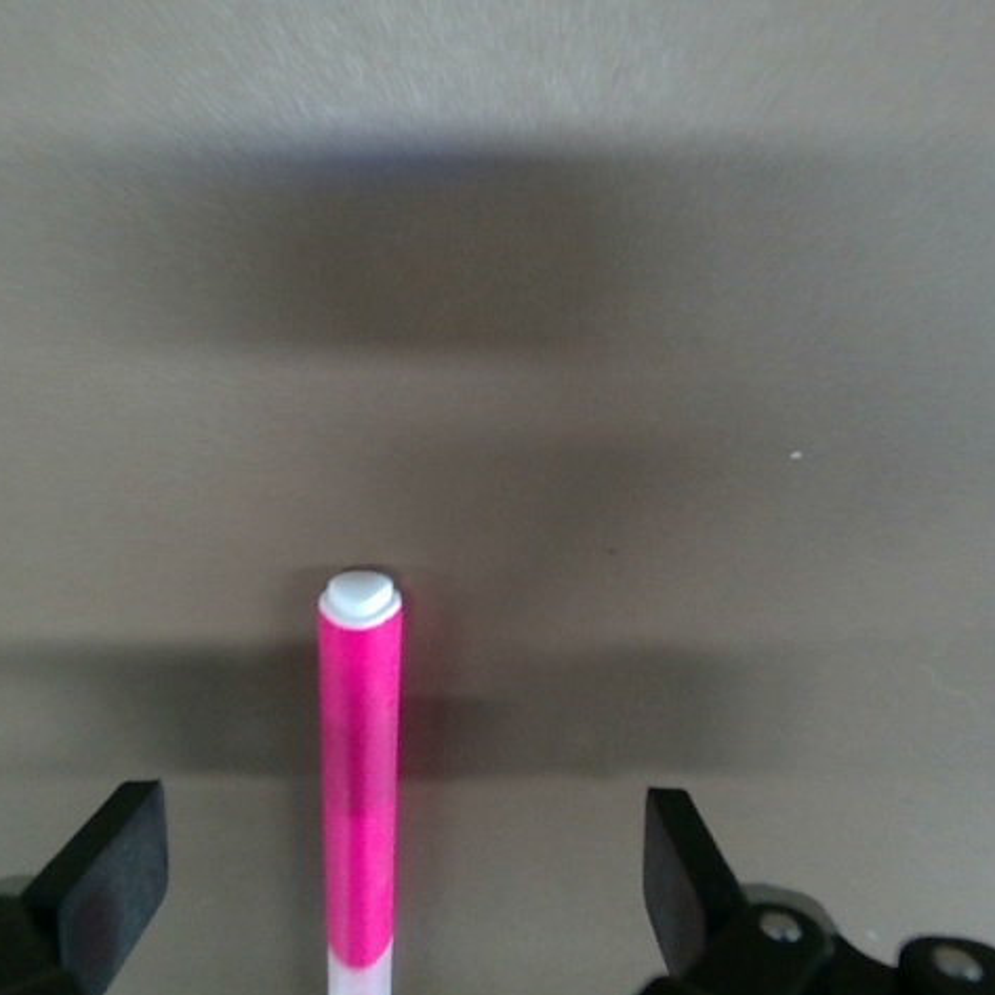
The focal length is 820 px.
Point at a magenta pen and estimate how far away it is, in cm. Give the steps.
Position in the image: (358, 789)
Endpoints: (322, 789), (398, 789)
Size in the image = 398 - 322 = 76 px
Real size ≈ 1.6 cm
Depth = focal length × real size / size in the image = 820 × 1.6 / 76 = 17.3 cm
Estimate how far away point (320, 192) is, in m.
0.135
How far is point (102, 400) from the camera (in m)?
0.148
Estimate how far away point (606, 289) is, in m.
0.142
